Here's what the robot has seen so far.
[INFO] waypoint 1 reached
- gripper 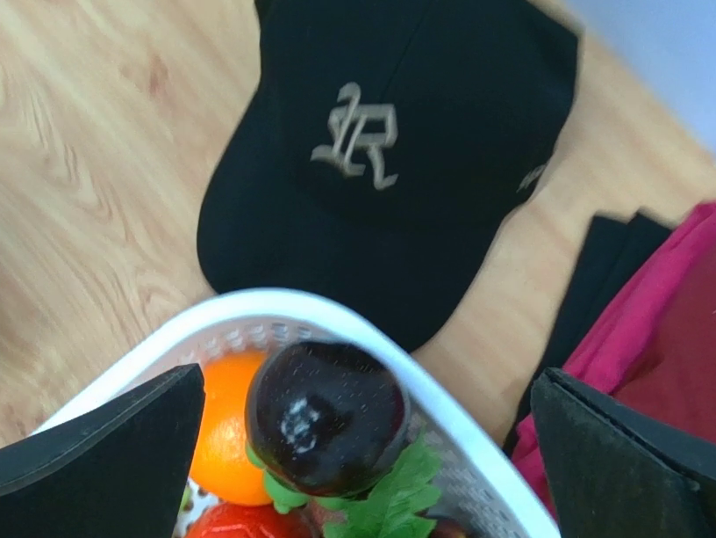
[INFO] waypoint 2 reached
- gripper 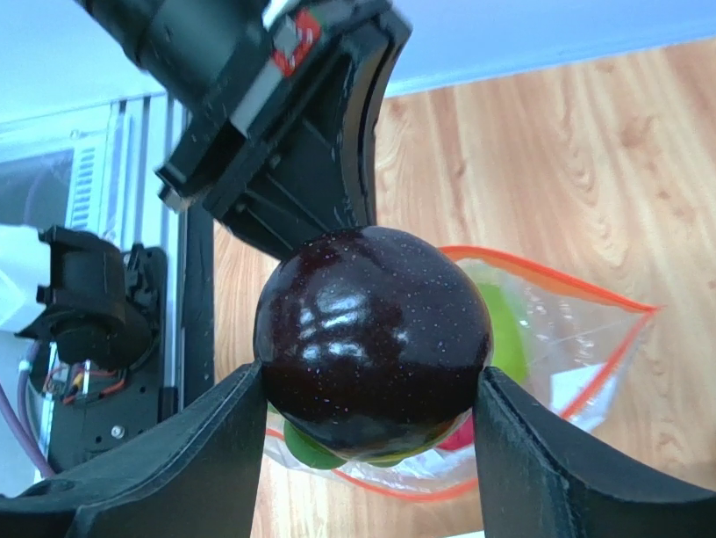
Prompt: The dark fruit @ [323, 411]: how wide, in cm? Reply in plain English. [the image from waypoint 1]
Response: Close to 6.2 centimetres.

